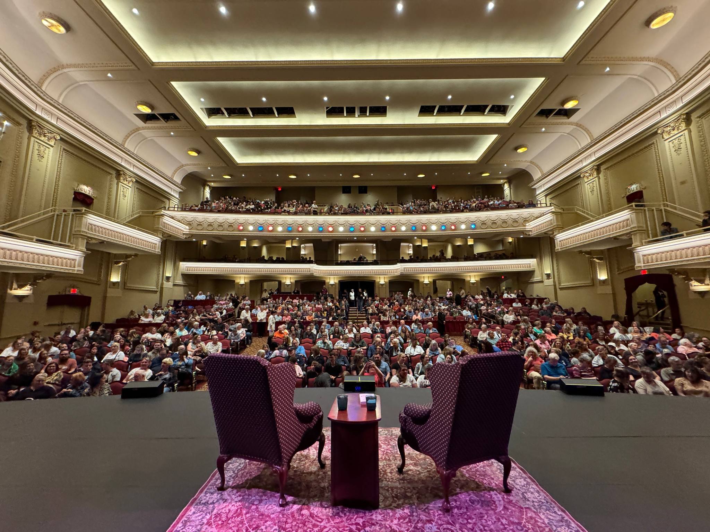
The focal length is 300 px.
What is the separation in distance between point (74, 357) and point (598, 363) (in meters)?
9.21

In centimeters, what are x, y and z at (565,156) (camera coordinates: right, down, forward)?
(898, -467, 1276)

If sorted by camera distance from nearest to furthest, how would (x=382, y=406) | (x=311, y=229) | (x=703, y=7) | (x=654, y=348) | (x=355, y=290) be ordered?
(x=382, y=406) < (x=654, y=348) < (x=703, y=7) < (x=311, y=229) < (x=355, y=290)

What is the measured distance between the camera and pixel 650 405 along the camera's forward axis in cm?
315

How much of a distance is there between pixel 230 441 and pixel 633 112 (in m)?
13.2

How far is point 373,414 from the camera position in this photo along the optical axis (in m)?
1.89

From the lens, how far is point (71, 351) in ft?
20.2

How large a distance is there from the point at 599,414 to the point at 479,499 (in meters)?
1.94

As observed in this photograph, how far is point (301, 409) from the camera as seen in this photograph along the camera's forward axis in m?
2.20

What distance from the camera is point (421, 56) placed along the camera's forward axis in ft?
28.2

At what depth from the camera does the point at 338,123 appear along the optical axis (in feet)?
38.2

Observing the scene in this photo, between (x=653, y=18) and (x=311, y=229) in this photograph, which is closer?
(x=653, y=18)

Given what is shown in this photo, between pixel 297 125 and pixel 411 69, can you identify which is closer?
pixel 411 69

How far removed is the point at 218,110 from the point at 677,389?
44.7ft

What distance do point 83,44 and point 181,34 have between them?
2.32 meters

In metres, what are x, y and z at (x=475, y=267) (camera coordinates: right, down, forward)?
(6.08, 0.10, 15.05)

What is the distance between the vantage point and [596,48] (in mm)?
7676

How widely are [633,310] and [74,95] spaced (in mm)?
18632

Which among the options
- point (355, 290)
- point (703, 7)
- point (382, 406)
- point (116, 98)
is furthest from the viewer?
point (355, 290)

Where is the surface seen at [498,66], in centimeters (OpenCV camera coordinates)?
(397, -554, 829)

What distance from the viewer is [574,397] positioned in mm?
3396

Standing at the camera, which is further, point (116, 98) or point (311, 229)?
point (311, 229)

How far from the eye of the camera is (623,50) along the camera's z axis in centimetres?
779
